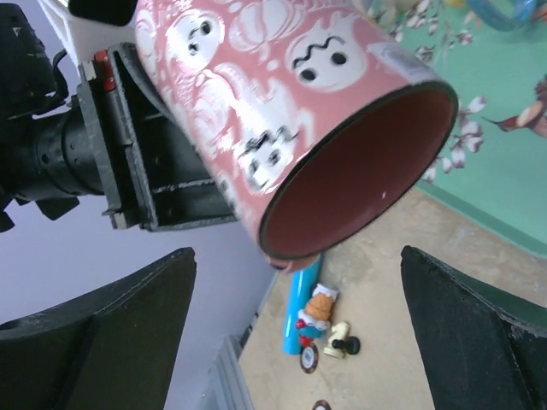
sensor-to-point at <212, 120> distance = 12.5 cm
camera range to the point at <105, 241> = 57.8 cm
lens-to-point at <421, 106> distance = 12.5 cm
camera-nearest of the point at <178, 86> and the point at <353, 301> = the point at <178, 86>
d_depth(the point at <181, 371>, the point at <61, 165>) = 49.4 cm
